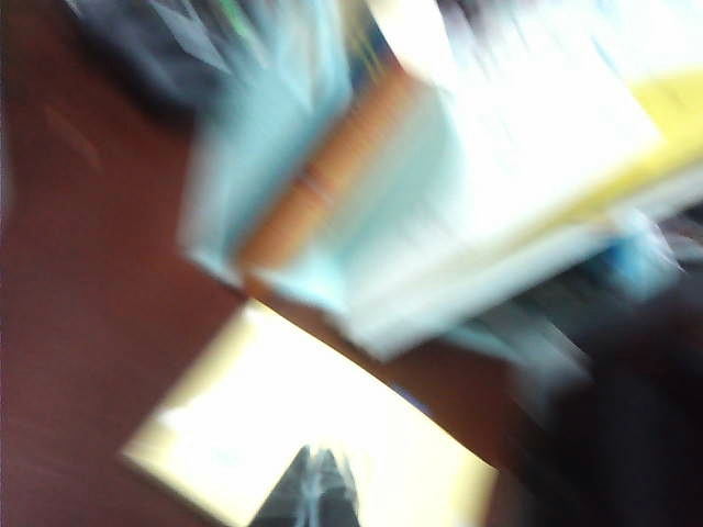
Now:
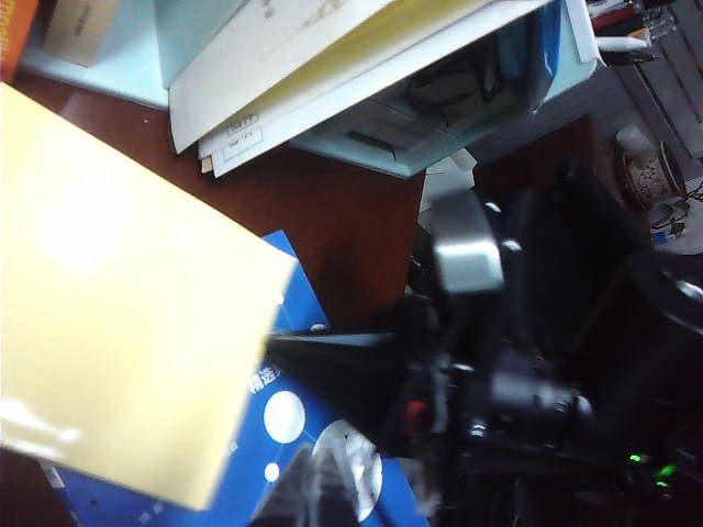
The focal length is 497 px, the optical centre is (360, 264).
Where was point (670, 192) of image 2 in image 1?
out of view
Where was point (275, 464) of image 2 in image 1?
out of view
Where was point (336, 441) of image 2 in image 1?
out of view
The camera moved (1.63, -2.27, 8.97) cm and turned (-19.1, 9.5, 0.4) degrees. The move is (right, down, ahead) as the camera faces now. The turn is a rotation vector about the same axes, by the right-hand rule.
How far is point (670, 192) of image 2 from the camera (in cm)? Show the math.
Same point in image 1: out of view, so can't triangulate
Estimated depth: about 101.9 cm
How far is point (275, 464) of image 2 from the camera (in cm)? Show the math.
Same point in image 1: out of view, so can't triangulate
Estimated depth: about 26.7 cm
